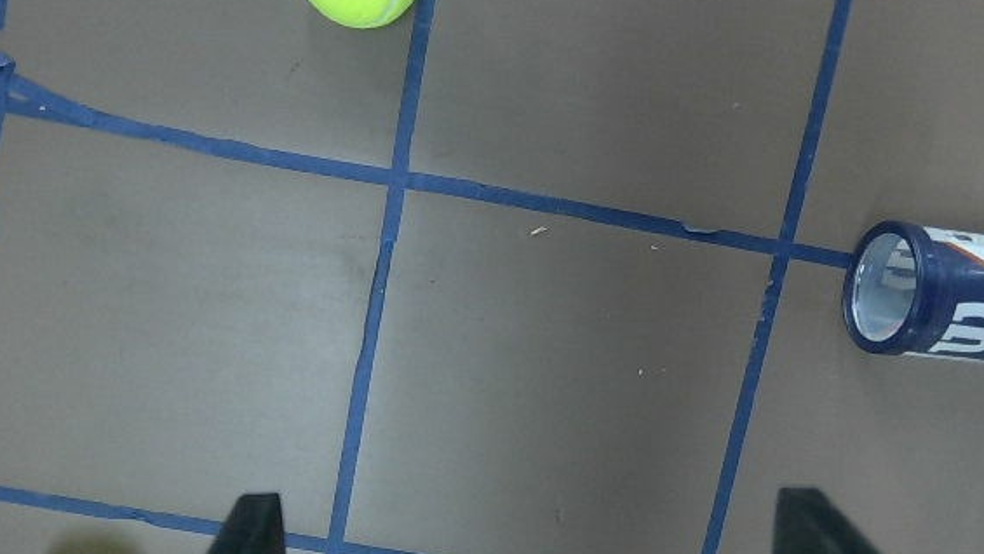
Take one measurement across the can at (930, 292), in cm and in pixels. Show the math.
Actual span ≈ 6.9 cm
Edge pixels: (926, 354), (935, 229)
Apparent span = √((935 - 926)² + (354 - 229)²) = 125 px
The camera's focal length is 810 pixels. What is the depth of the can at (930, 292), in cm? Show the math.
Distance from the camera = focal length · actual span / apparent span = 810 · 6.9 / 125 = 44.7 cm
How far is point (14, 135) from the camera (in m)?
0.471
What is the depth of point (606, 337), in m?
0.505
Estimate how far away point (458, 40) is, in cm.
47.3
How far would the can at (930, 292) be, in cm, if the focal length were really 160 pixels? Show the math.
Distance from the camera = focal length · actual span / apparent span = 160 · 6.9 / 125 = 8.8 cm
